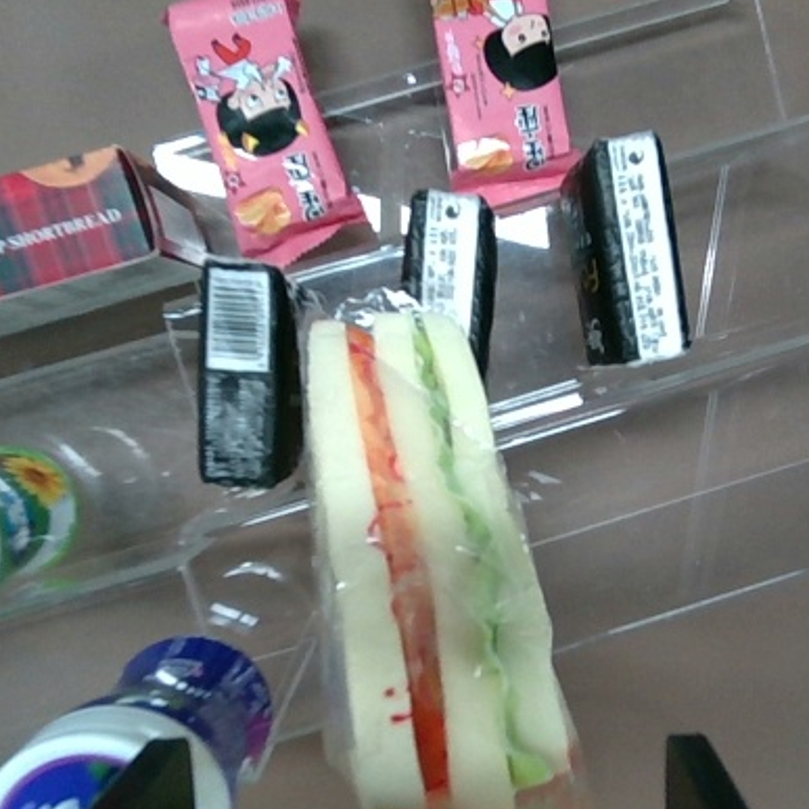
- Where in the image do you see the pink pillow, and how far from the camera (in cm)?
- no pink pillow in view
